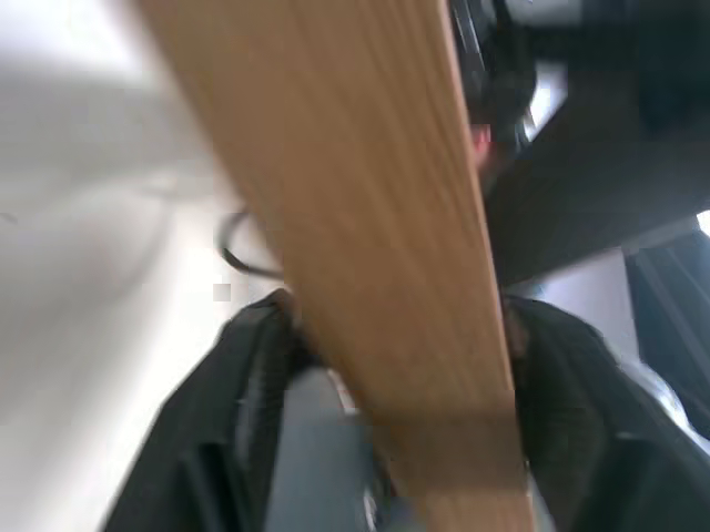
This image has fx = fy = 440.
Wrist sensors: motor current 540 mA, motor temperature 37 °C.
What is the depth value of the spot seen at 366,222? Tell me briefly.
Roughly 69 millimetres.
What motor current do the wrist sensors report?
540 mA
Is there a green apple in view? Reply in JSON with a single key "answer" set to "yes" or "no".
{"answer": "no"}
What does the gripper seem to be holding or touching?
It seems to be holding a piece of wood between its black fingers.
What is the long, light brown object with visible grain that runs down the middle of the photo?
It looks like a wooden board or plank.
